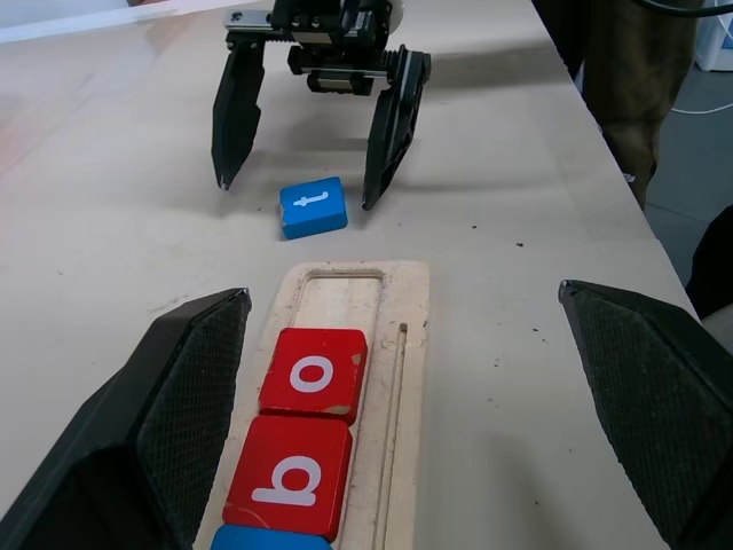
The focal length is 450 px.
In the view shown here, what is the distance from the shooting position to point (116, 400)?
0.201 ft

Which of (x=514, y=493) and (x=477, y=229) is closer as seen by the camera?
(x=514, y=493)

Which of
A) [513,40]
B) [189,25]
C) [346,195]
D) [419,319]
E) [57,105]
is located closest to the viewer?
[419,319]

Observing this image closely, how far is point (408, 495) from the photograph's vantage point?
11.8 centimetres

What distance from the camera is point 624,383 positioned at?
7.9 cm

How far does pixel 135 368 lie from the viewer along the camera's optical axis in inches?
2.62

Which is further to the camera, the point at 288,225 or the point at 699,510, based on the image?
the point at 288,225

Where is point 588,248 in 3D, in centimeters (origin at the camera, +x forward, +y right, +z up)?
(17.5, 8.8, 1.2)

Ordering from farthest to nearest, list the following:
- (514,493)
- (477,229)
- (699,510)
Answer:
(477,229) > (514,493) > (699,510)

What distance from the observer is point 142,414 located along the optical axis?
0.194 ft

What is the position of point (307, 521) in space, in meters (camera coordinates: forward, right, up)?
(0.112, -0.015, -0.062)

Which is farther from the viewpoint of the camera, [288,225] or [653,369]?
[288,225]

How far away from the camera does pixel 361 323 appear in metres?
0.165

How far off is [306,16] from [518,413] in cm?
18.3

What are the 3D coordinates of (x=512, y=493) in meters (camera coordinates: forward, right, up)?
(0.118, 0.039, -0.057)

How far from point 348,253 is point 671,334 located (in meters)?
0.139

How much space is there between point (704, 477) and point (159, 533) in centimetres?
7.7

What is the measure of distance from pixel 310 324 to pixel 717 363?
127mm

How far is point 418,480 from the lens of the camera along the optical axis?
12.5cm

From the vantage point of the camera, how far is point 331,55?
21.8 centimetres

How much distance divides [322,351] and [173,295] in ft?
0.286

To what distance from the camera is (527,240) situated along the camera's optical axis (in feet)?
0.603
